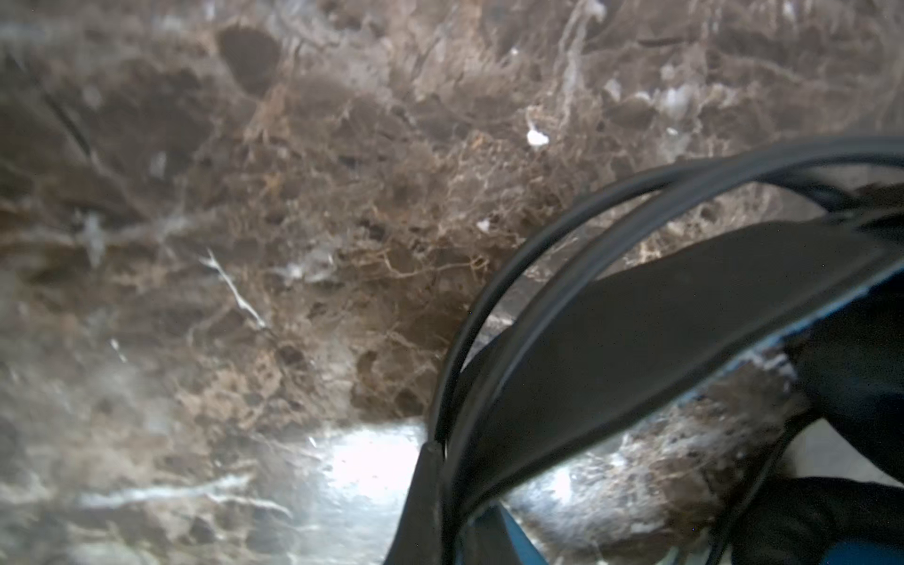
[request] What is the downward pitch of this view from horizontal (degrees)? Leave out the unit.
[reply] 77
